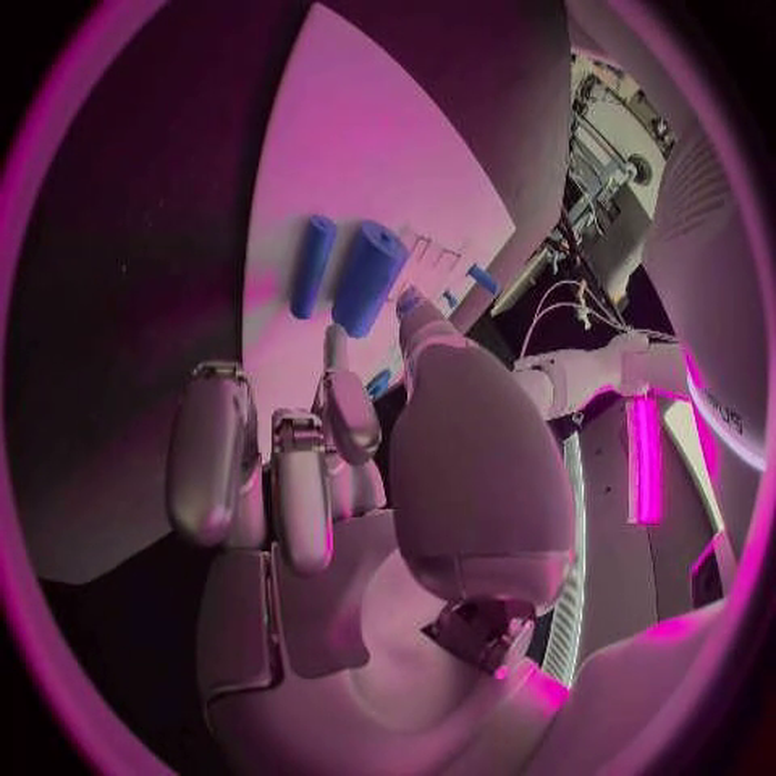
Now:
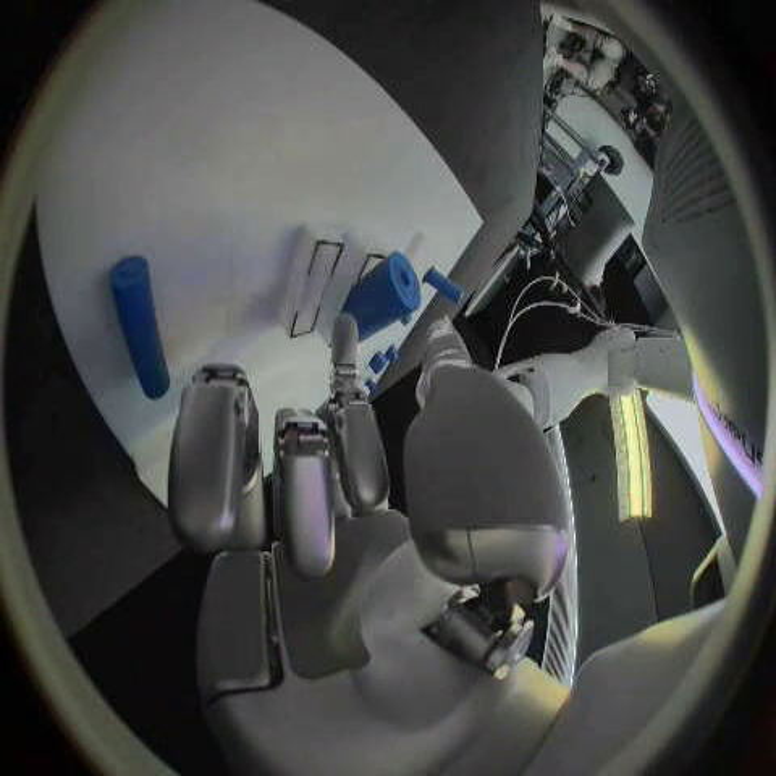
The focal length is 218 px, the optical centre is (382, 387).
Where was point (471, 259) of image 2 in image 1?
[503, 259]
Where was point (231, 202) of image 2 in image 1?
[377, 201]
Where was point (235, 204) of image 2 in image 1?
[379, 202]
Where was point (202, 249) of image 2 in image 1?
[354, 226]
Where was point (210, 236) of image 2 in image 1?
[361, 219]
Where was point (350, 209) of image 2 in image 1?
[433, 217]
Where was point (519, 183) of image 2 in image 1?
[548, 195]
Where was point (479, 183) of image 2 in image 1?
[515, 198]
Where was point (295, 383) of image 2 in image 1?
[366, 343]
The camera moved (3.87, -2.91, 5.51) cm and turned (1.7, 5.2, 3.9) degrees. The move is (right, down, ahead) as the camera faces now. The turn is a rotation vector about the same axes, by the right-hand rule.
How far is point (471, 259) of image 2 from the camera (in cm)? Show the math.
Match in image 1: (503, 259)
Lens distortion: too large to triangulate
Depth by eye ≈ 36.1 cm
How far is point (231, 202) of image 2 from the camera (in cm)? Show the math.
Match in image 1: (377, 201)
Lens distortion: too large to triangulate
Depth by eye ≈ 6.0 cm
